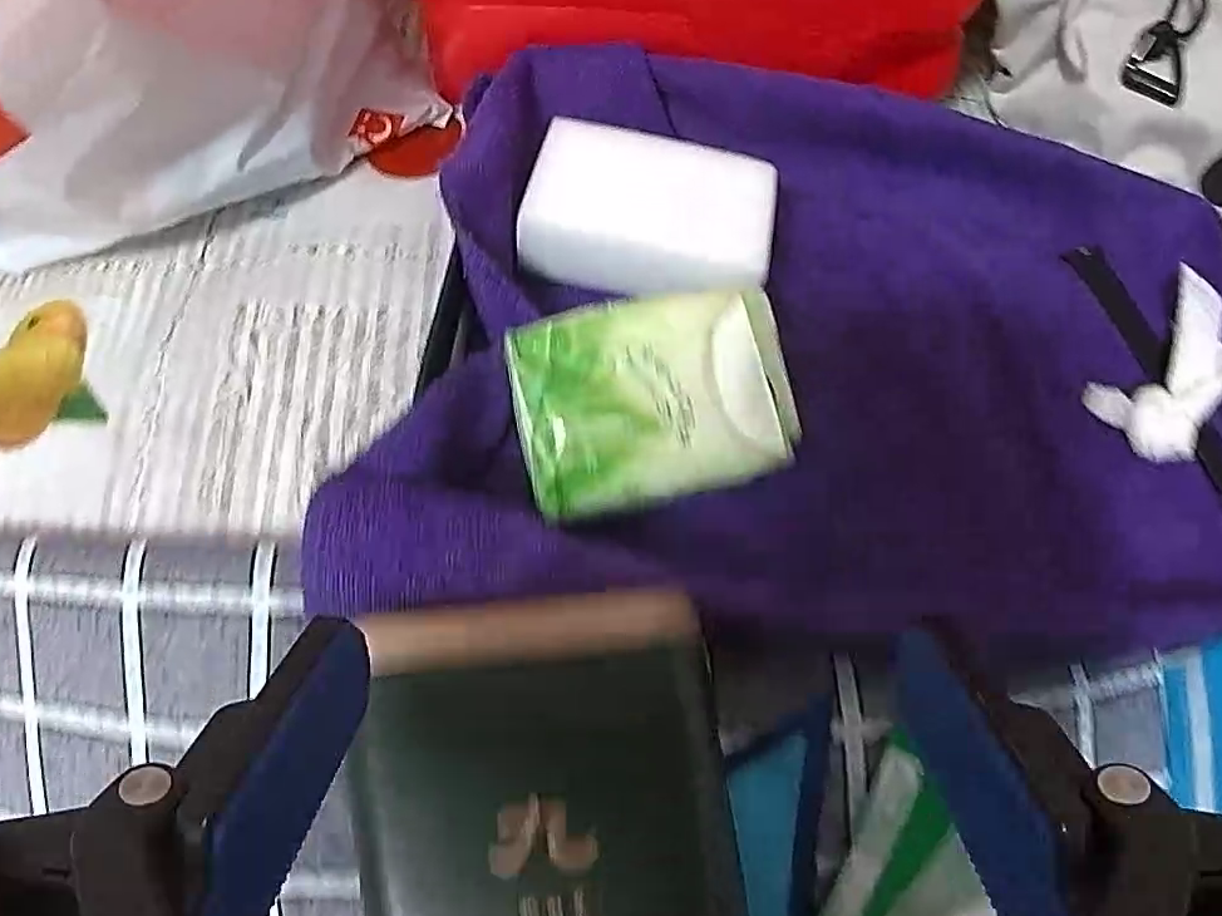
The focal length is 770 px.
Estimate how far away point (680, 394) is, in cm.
20.8
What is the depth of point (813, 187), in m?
0.294
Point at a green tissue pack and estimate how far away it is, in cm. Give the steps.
Pixel: (654, 403)
Edges: (517, 431), (783, 367)
Size in pixels = √((783 - 517)² + (431 - 367)²) = 274 px
Actual size ≈ 7.6 cm
Distance from the camera = focal length × actual size / size in pixels = 770 × 7.6 / 274 = 21.4 cm
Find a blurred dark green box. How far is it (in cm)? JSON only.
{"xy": [546, 877], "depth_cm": 13.1}
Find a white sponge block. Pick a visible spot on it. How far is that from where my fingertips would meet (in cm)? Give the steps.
Where the fingertips would meet: at (632, 621), depth ≈ 13.1 cm
White sponge block: at (648, 201), depth ≈ 24.1 cm
Forward = object depth - fingertip depth = 24.1 - 13.1 = 11.0 cm
Right of the fingertips ≈ 0.5 cm
Down from the fingertips ≈ -10.5 cm
Distance = √(forward² + right² + down²) = √(11.0² + 0.5² + (-10.5)²) = 15.2 cm
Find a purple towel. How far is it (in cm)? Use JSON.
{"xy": [897, 351], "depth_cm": 26.1}
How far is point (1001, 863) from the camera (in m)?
0.071
